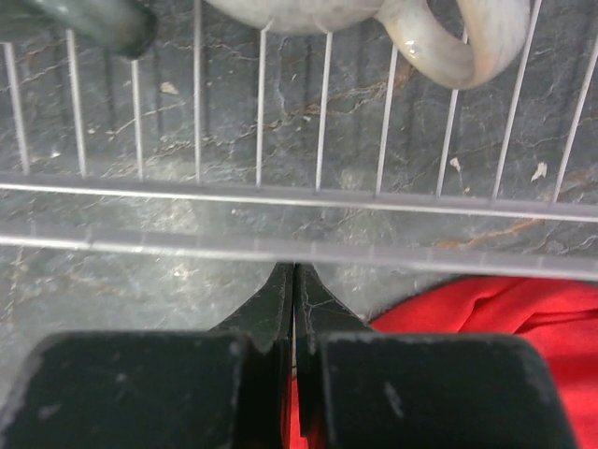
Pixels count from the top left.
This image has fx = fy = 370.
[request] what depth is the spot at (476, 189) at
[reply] 20.5 cm
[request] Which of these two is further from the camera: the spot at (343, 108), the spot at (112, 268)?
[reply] the spot at (112, 268)
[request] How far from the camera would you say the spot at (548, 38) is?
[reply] 18.2 cm
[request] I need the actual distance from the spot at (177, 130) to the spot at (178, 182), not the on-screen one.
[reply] 2.9 cm
